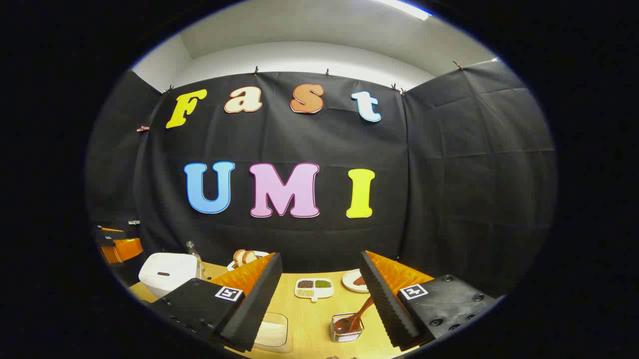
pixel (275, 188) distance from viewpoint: 0.787 metres.
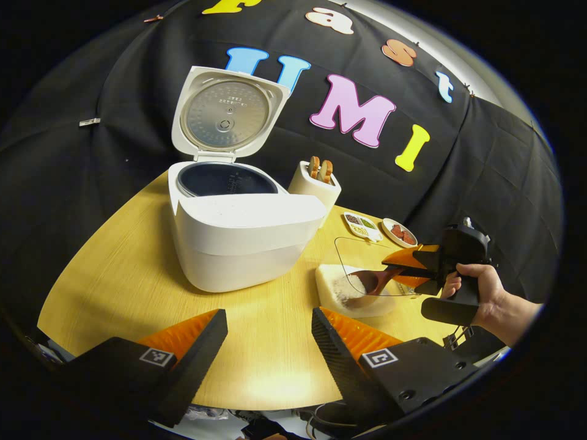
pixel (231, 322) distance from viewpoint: 0.268 metres.
